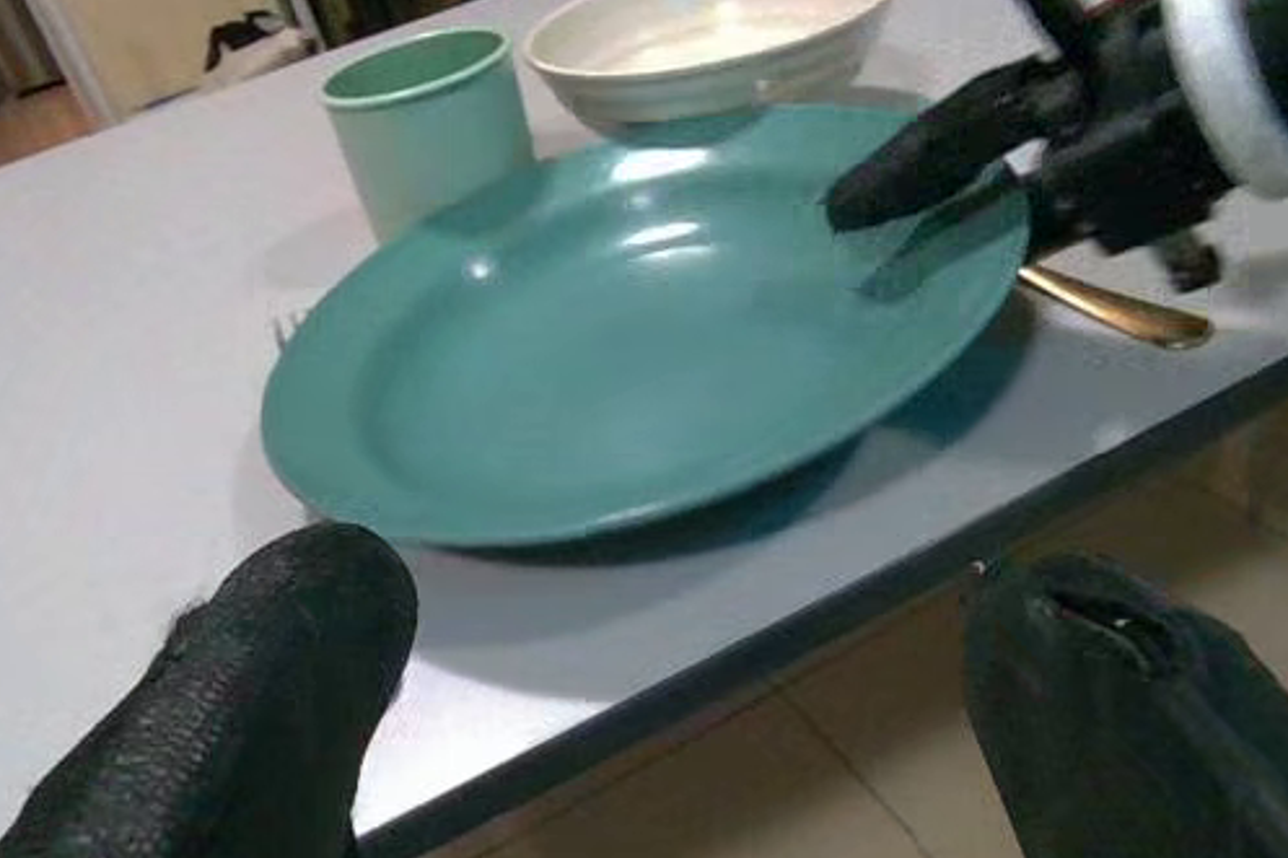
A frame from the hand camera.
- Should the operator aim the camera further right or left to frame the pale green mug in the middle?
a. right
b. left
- b
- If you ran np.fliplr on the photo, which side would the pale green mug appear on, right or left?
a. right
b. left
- a
